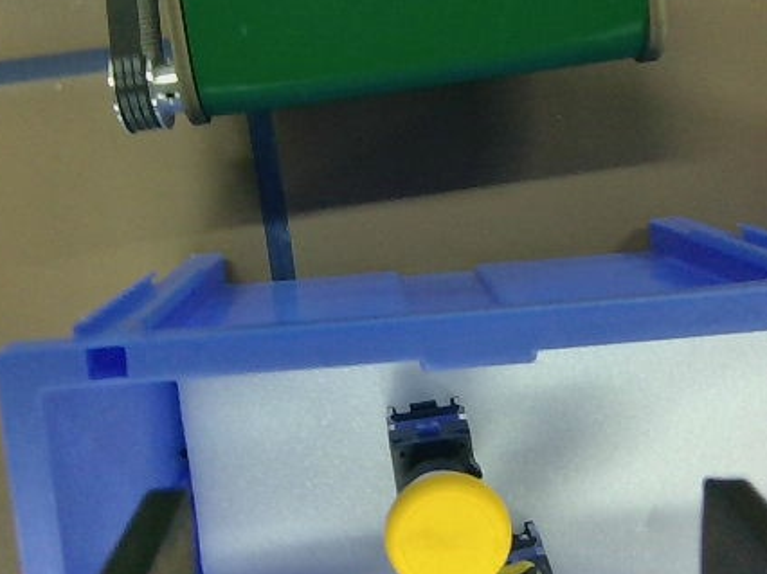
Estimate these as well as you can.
Prompt: fingertips to the yellow button, forward component along the gripper's pointing direction only?
Response: about 9.0 cm

Prompt: Relative to my fingertips, how far to the side is the yellow button?
Response: right by 1.0 cm

Prompt: To center the gripper's aim on the yellow button, which vertical direction in the camera picture?
Response: down

